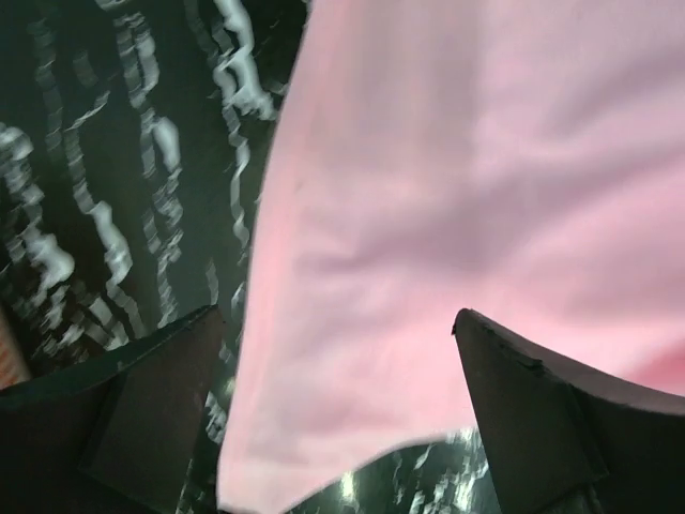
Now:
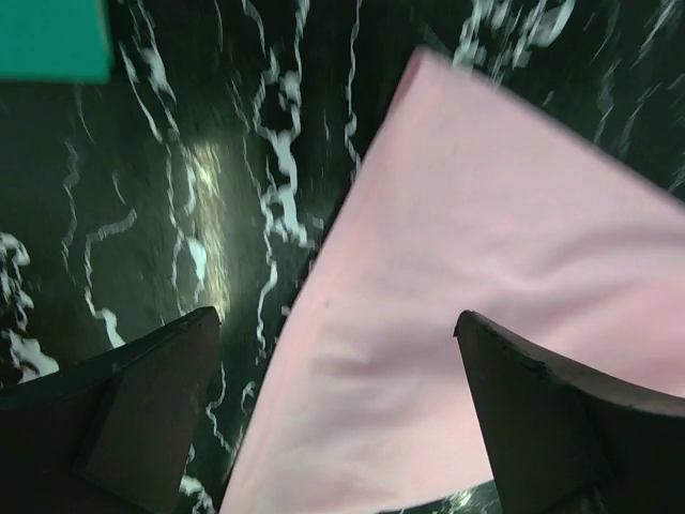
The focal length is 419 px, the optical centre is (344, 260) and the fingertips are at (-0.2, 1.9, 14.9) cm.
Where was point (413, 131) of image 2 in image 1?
out of view
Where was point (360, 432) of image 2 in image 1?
[353, 342]
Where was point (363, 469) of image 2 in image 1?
[361, 388]
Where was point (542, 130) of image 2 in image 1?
out of view
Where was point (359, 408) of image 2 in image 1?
[348, 313]
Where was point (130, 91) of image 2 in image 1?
out of view
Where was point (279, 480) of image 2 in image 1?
[281, 399]
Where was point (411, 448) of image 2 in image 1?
[409, 361]
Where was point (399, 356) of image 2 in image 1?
[388, 248]
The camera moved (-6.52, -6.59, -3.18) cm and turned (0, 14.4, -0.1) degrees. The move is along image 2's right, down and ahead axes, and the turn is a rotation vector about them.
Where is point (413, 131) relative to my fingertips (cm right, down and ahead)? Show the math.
Same point in image 1: out of view, so can't triangulate
Depth by eye ~ 22.3 cm
Right of the camera = (x - centre x) * depth / focal length = (413 - 344) * 22.3 / 419 = 3.7 cm
Down from the camera = (y - centre y) * depth / focal length = (131 - 260) * 22.3 / 419 = -6.9 cm
Offset = (right, down, depth) - fingertips = (3.7, -6.9, 22.3) - (-0.2, 1.9, 14.9) = (3.9, -8.8, 7.4) cm
Between the fingers? no
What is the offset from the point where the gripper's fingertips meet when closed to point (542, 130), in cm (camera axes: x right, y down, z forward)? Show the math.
Same point in image 1: out of view, so can't triangulate
Depth by eye ~ 22.8 cm
Right of the camera ~ 10.9 cm
Down from the camera ~ -7.2 cm
Offset = (right, down, depth) - fingertips = (10.9, -7.2, 22.8) - (-0.2, 1.9, 14.9) = (11.1, -9.1, 7.9) cm
Between the fingers? no
